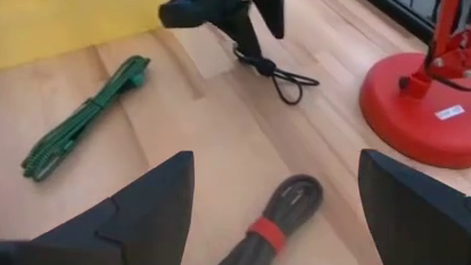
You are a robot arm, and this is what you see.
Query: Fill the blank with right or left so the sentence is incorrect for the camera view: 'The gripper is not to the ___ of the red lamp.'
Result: left
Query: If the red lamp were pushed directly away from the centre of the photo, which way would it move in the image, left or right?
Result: right
